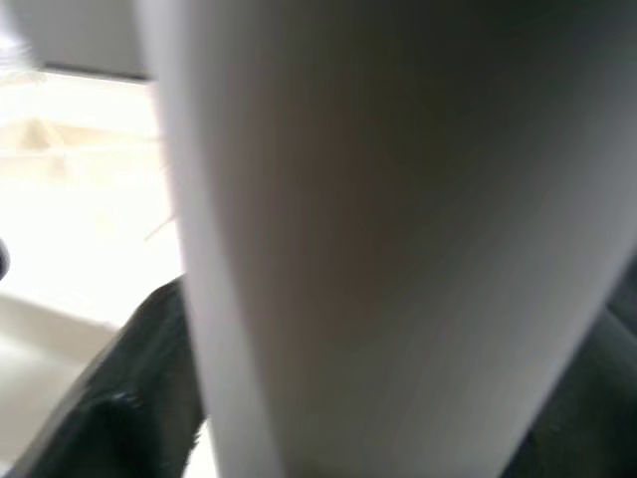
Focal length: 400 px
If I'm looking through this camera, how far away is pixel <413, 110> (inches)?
1.6
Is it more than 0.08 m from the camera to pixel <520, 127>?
nope
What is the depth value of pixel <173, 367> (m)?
0.061
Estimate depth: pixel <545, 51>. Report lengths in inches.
1.5
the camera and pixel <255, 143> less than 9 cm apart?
yep
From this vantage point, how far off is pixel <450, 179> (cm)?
4.4
